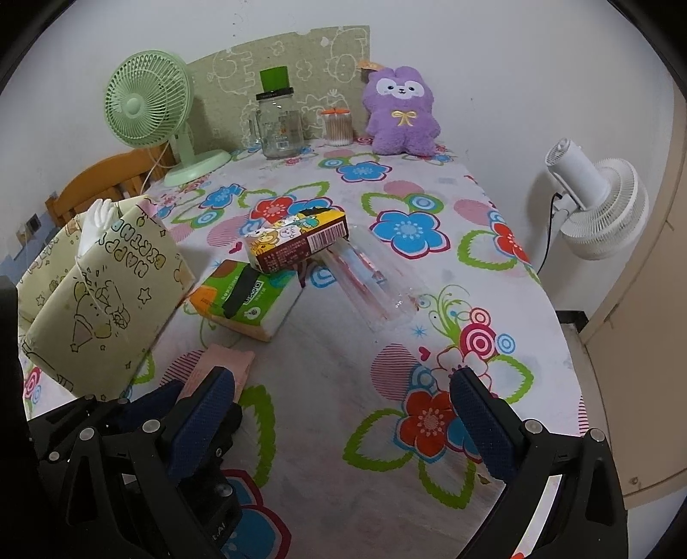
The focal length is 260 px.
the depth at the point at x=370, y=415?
about 139 millimetres
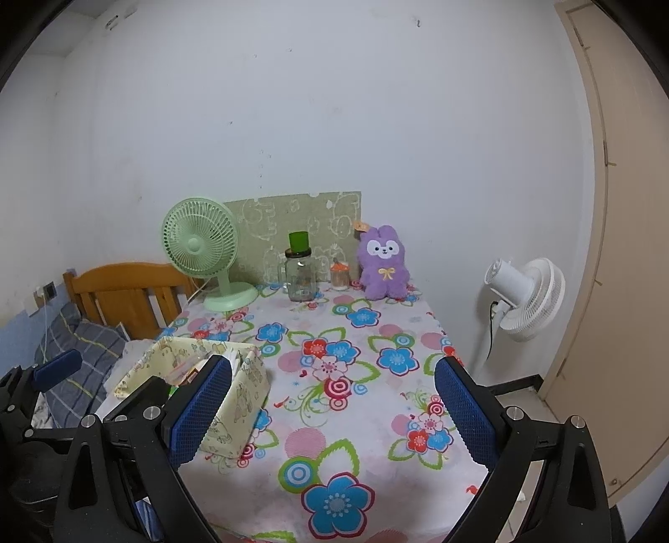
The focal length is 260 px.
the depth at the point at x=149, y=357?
about 346 millimetres
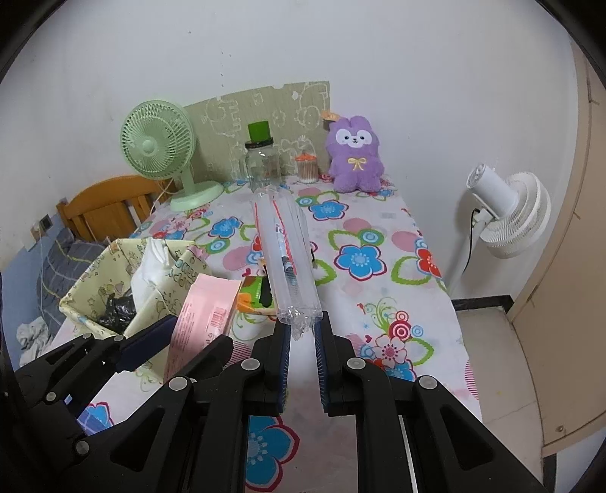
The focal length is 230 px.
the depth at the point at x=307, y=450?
about 162 millimetres
